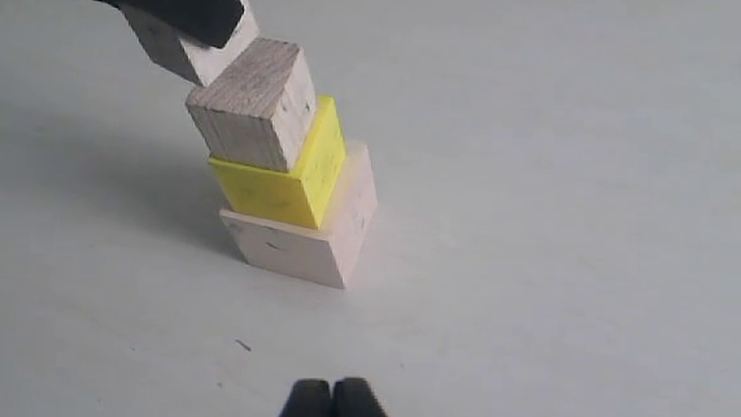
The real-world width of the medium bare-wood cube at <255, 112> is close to 6.8 centimeters.
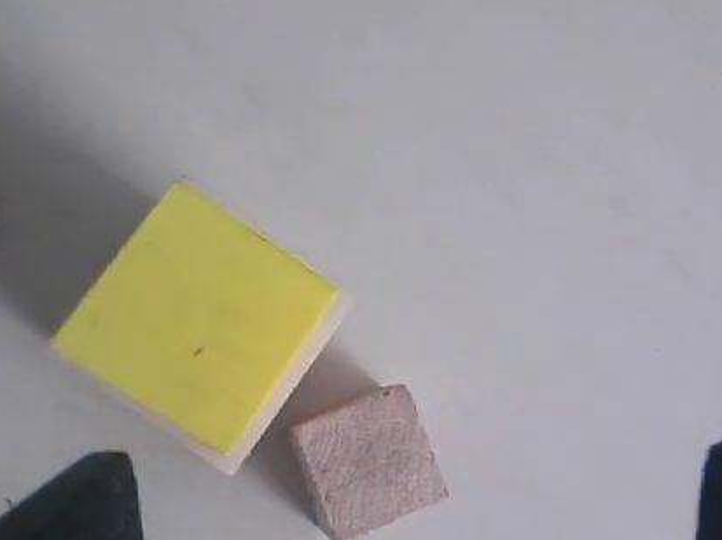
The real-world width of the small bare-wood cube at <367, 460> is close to 5.1 centimeters.
